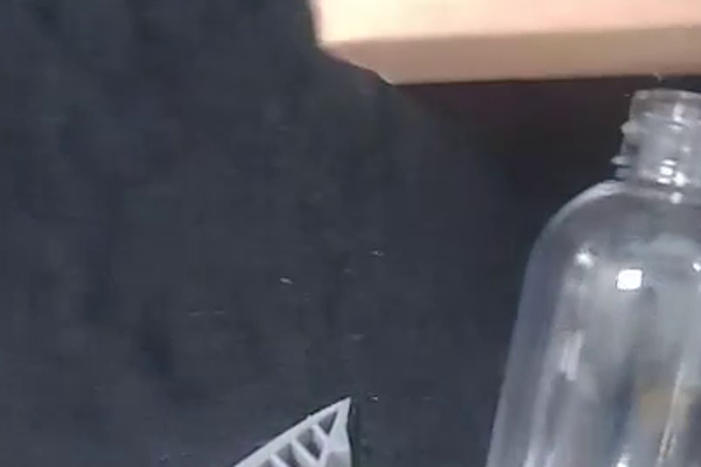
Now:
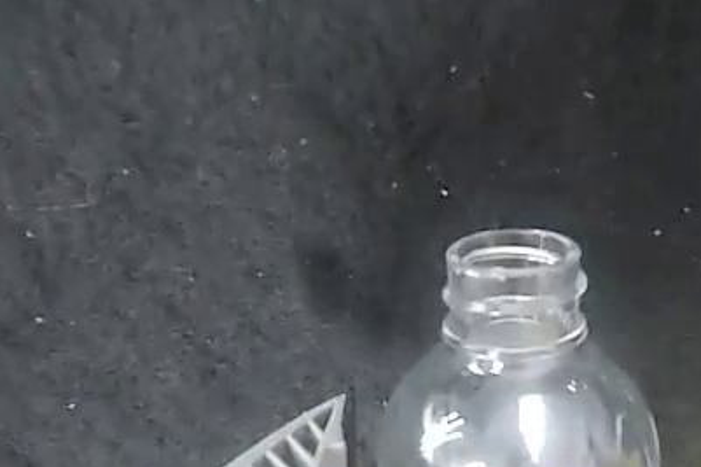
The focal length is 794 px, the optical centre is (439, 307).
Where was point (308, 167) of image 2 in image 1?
out of view
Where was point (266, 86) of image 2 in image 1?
out of view
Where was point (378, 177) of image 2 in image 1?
out of view
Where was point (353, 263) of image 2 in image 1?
out of view
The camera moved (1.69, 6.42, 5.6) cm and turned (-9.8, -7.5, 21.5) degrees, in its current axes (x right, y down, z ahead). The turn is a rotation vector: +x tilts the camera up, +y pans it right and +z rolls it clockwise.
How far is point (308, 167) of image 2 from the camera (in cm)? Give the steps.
Same point in image 1: out of view, so can't triangulate
Estimated depth ~ 13.0 cm
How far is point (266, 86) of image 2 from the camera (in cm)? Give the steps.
Same point in image 1: out of view, so can't triangulate
Estimated depth ~ 12.6 cm
